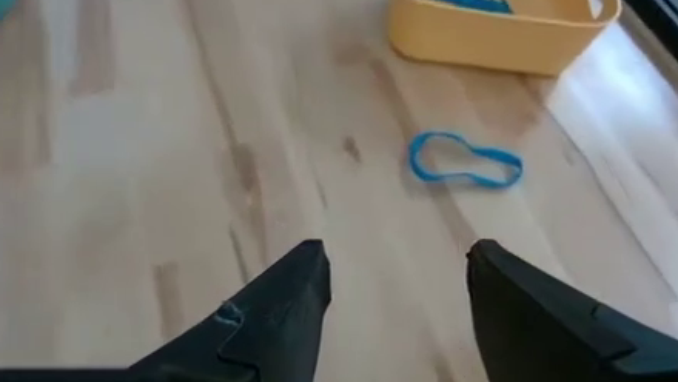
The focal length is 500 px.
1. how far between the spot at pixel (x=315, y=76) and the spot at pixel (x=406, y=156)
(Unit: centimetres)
From the spot at pixel (x=315, y=76) to the spot at pixel (x=406, y=156) it is 8.6 cm.
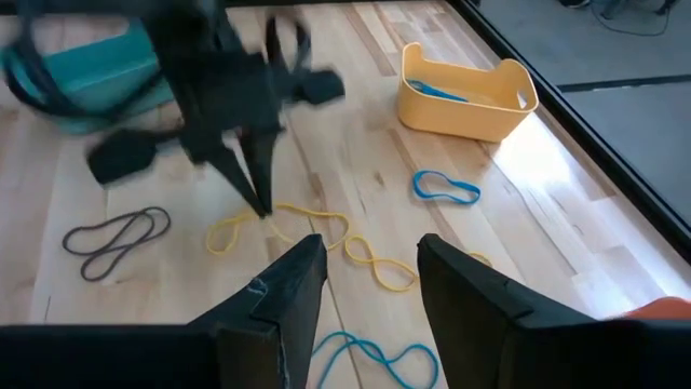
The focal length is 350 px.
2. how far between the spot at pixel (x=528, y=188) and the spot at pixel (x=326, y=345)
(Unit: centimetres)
From the spot at pixel (x=528, y=188) to the spot at pixel (x=326, y=345) it is 27.8 cm.
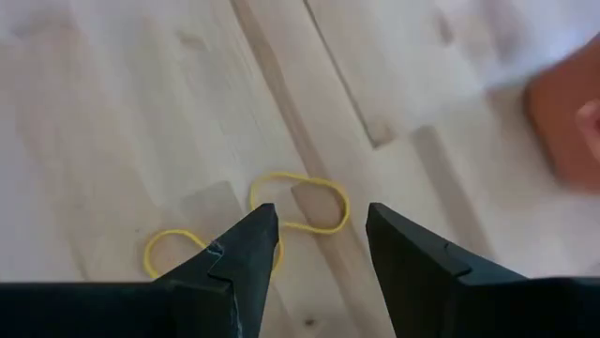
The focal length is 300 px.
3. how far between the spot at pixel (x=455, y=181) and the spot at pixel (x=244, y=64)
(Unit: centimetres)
From the spot at pixel (x=455, y=181) to the spot at pixel (x=244, y=64) it is 15.1 cm.
